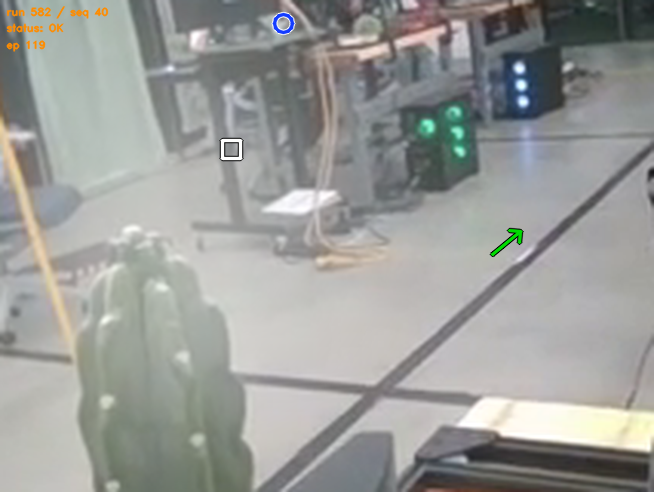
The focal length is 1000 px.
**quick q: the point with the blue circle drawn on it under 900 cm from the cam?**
Yes.

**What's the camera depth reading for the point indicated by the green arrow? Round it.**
459 cm.

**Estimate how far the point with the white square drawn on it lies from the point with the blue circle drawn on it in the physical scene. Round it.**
68 cm.

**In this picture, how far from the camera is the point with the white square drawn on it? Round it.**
515 cm.

